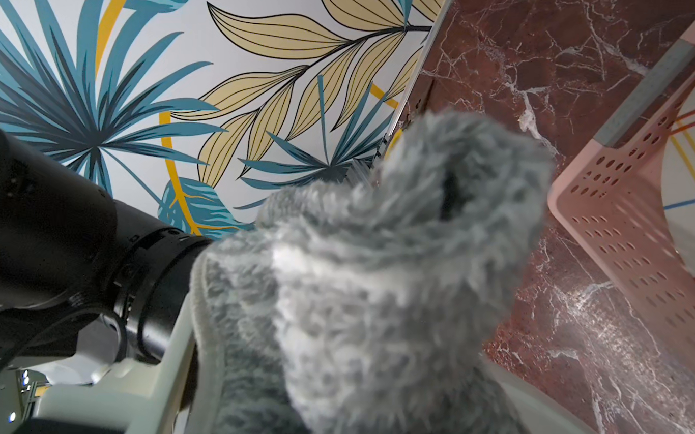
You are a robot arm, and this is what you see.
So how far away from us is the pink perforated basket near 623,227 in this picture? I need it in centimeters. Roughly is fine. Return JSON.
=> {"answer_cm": 32}
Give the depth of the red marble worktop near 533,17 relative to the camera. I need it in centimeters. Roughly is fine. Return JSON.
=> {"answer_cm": 40}
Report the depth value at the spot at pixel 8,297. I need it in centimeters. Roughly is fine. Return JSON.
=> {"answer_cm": 15}
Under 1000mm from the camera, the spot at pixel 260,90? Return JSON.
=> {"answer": true}
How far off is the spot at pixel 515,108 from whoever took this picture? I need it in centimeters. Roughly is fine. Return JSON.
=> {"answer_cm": 42}
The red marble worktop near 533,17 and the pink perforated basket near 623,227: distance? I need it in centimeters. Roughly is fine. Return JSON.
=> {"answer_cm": 25}
